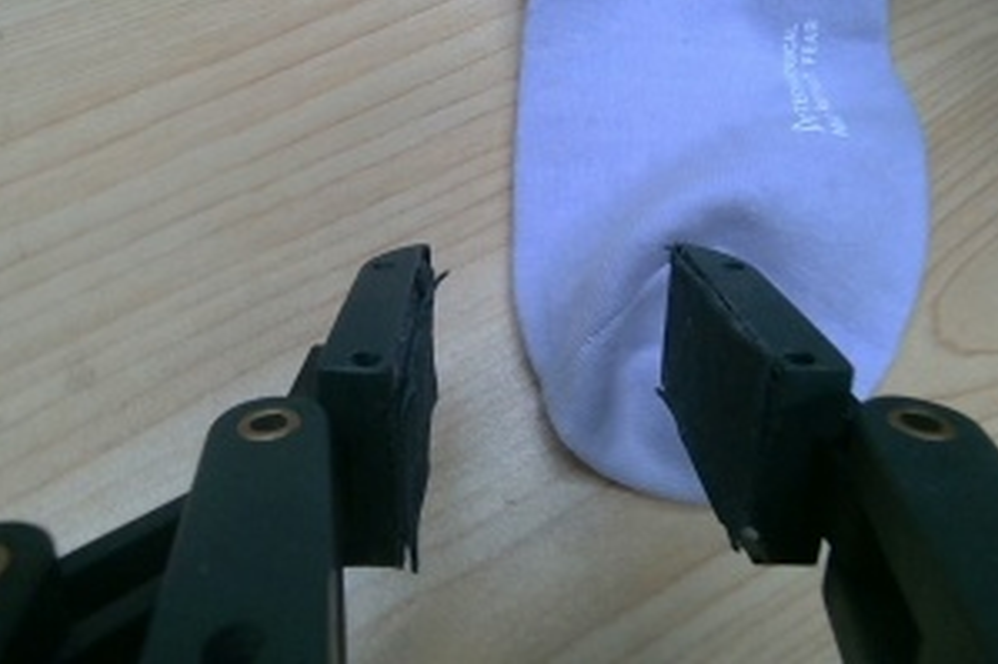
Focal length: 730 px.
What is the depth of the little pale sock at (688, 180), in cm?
14.7
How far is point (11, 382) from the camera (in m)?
0.133
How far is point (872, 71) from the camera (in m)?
0.160
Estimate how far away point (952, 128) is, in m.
0.159
